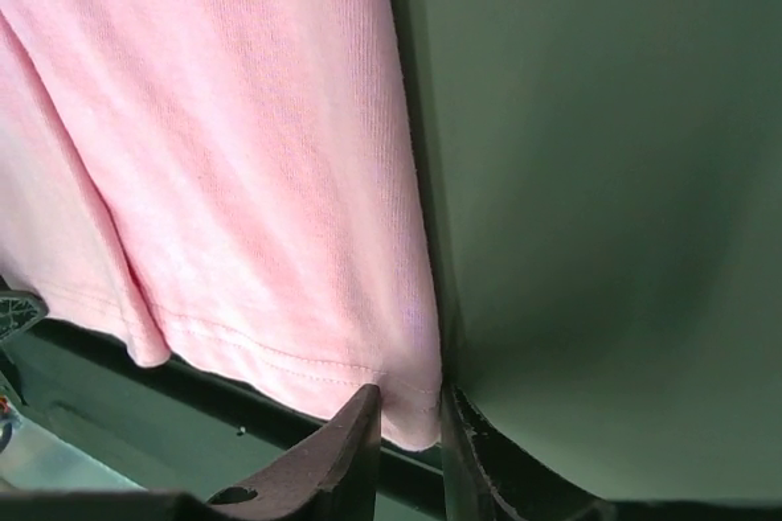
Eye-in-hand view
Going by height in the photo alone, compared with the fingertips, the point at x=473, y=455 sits lower.
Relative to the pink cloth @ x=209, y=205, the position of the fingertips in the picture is lower.
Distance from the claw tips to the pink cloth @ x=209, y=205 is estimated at 78 mm.
